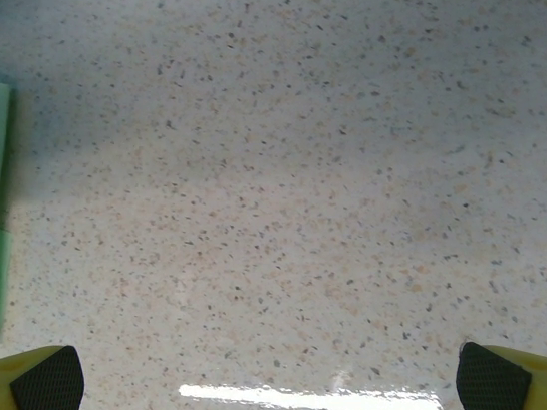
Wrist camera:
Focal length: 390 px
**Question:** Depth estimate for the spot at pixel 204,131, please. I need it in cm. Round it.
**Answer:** approximately 22 centimeters

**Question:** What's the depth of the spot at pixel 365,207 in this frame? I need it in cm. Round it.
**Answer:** approximately 19 centimeters

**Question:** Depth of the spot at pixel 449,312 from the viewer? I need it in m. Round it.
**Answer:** approximately 0.17 meters

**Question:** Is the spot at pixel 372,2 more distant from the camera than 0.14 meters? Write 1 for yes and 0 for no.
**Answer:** 1

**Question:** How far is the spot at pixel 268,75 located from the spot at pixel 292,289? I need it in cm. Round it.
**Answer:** approximately 11 centimeters

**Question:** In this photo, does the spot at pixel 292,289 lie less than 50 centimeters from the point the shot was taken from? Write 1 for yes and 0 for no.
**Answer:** 1

